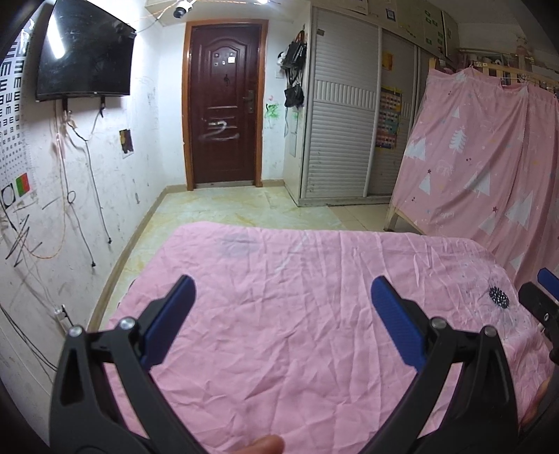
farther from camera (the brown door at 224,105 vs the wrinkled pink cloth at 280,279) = brown door
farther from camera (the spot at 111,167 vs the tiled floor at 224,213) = tiled floor at 224,213
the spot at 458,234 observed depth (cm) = 105
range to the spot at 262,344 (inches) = 6
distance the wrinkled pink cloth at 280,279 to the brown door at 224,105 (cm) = 235
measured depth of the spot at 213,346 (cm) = 15
